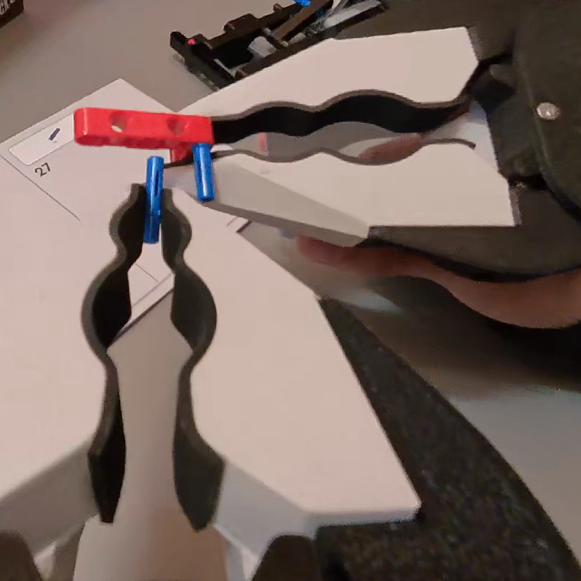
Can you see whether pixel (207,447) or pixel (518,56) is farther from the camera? pixel (518,56)
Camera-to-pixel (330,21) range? 36.0 centimetres
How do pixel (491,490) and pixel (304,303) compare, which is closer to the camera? pixel (491,490)
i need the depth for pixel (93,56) 32.6 centimetres
